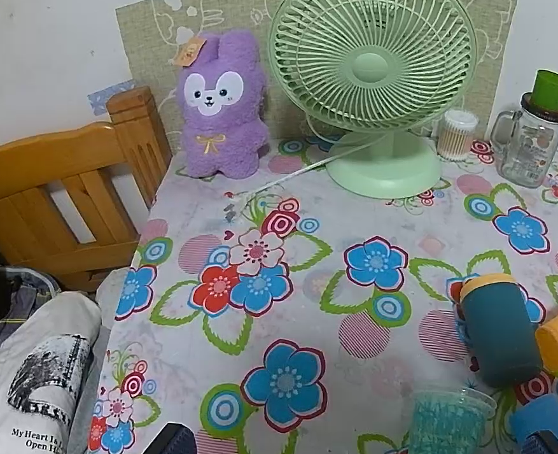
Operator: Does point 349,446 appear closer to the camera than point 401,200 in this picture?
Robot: yes
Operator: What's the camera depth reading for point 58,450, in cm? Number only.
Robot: 42
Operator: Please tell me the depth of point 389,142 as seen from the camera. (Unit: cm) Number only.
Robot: 55
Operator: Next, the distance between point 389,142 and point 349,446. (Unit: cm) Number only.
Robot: 42
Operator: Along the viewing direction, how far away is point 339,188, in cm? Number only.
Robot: 56
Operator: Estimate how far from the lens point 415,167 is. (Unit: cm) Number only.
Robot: 55
